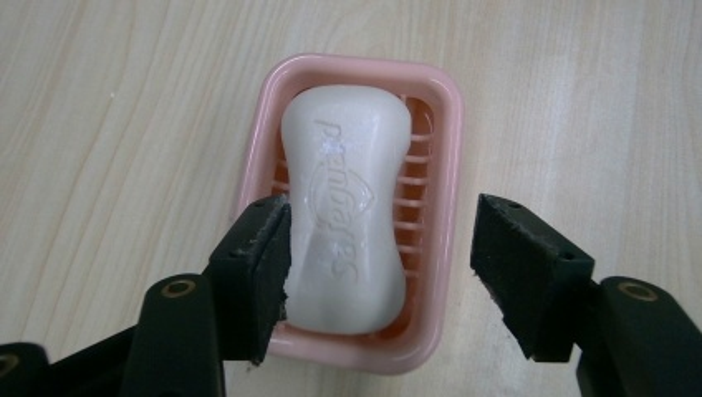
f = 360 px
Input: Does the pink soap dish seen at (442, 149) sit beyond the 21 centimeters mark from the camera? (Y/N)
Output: N
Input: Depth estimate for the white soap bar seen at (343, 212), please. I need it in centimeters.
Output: The depth is 12.1 centimeters.
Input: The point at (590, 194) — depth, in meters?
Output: Roughly 0.164 meters.
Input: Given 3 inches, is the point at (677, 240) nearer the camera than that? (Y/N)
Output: N
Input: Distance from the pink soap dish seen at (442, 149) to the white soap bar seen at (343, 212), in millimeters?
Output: It comes to 48 millimeters.
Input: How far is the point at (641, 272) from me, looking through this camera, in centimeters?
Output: About 15.7 centimeters.
